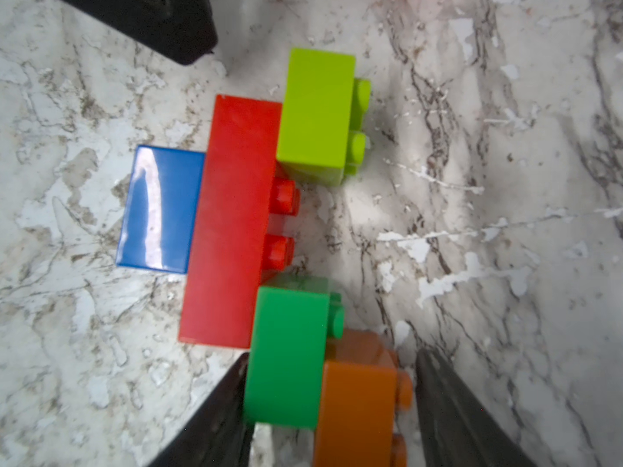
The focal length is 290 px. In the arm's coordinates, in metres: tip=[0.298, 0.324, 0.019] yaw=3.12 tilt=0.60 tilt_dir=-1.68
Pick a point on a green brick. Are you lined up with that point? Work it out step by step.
Green brick: at (299, 316)
Where the gripper would land, going straight down: (333, 371)
Gap right in the picture: about -0.010 m
Gap up in the picture: about 0.021 m
Picture right, in the arm's axes = (cos(yaw), sin(yaw)) = (cos(3.12), sin(3.12)) = (-1.000, 0.022)
Picture up, in the arm's axes = (-sin(yaw), cos(yaw)) = (-0.022, -1.000)
Move = gap right * picture right + gap up * picture up = -0.010 * (-1.000, 0.022) + 0.021 * (-0.022, -1.000) = (0.010, -0.021) m
New position = tip + move = (0.298, 0.324) + (0.010, -0.021) = (0.308, 0.303) m
Length of the move = sqrt(0.010^2 + (-0.021)^2) = 0.023 m
Lined up (within 0.02 m)? 0.023 >= 0.02, so no
